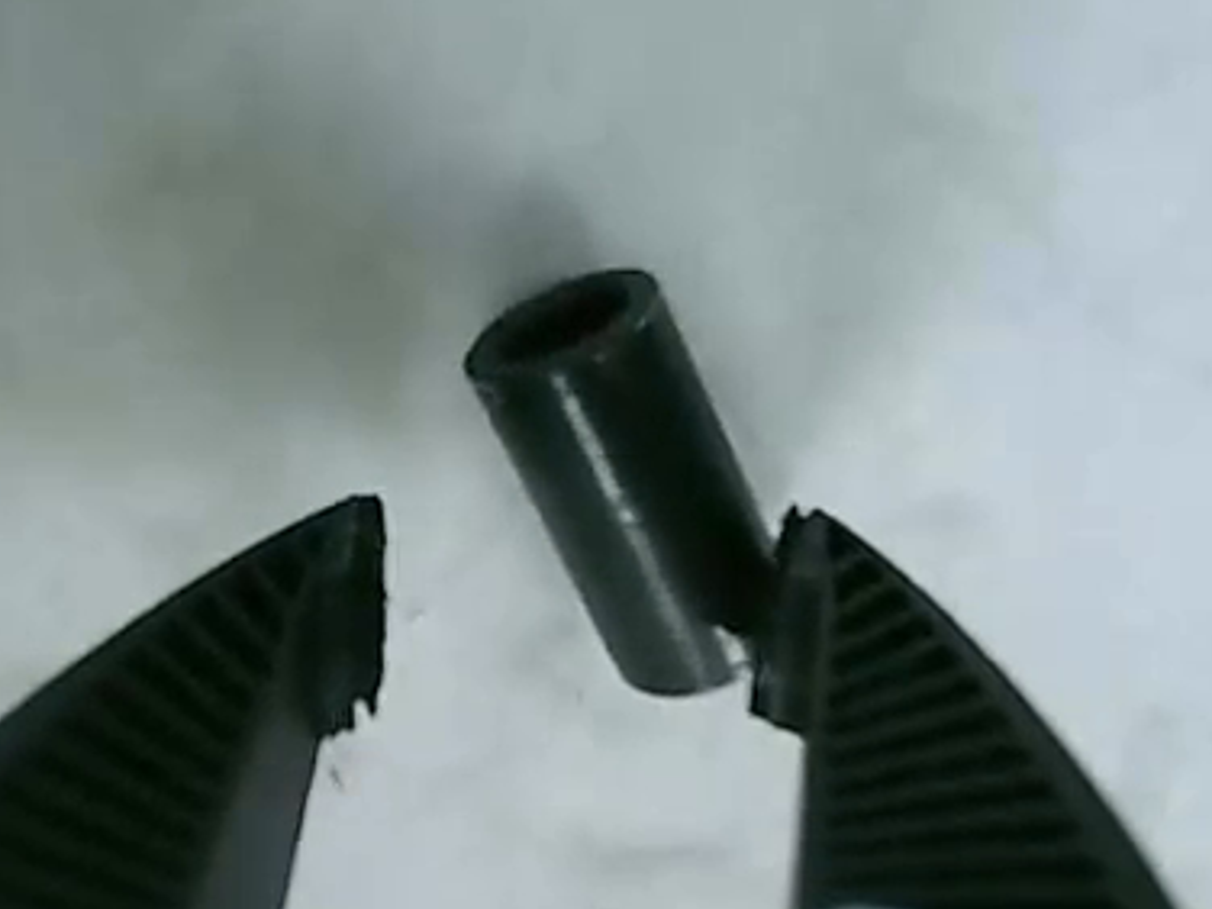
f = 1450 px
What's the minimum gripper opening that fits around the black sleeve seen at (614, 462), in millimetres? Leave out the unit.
16
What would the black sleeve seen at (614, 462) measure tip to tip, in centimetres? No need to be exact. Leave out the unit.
4
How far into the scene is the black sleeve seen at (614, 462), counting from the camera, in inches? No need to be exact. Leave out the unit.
4
